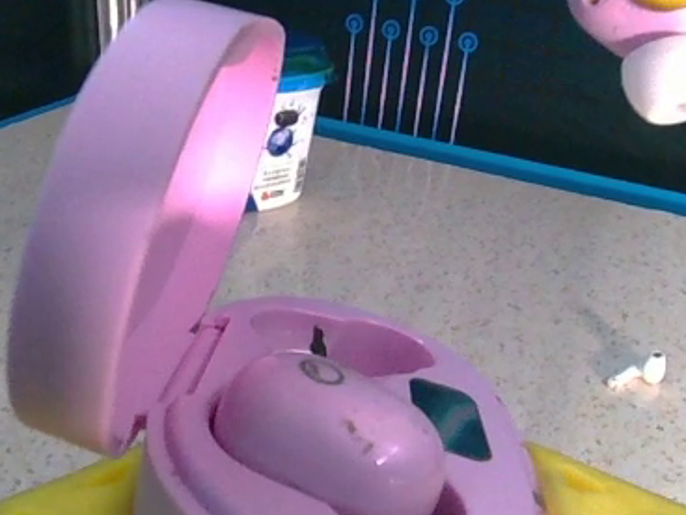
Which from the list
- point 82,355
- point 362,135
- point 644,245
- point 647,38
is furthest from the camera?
point 362,135

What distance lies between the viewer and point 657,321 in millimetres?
426

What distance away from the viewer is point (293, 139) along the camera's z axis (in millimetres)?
489

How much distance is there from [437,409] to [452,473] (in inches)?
0.47

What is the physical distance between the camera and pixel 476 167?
2.193ft

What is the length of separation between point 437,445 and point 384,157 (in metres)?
0.568

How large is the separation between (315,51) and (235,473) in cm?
45.3

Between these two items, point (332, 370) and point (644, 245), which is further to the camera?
point (644, 245)

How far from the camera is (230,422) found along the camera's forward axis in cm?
6.4

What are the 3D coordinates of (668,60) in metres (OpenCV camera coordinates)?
(0.042, -0.025, 0.093)

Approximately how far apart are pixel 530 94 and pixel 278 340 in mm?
600

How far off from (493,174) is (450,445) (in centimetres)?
61.2

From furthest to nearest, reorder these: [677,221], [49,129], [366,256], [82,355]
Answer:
[49,129], [677,221], [366,256], [82,355]

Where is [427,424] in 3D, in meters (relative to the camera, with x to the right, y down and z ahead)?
(0.008, 0.015, 0.065)

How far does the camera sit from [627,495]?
0.074m

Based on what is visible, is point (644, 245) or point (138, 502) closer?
point (138, 502)

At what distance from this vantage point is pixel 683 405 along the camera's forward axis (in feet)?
1.179

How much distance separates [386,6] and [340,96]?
0.327 feet

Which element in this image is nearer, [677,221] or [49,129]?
[677,221]

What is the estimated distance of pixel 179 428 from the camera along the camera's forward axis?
64 mm

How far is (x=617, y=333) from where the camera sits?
41.2 centimetres

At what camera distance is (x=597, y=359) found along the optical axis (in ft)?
1.275

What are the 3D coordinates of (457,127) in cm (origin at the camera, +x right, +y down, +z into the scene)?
(10.8, -12.3, 68.5)
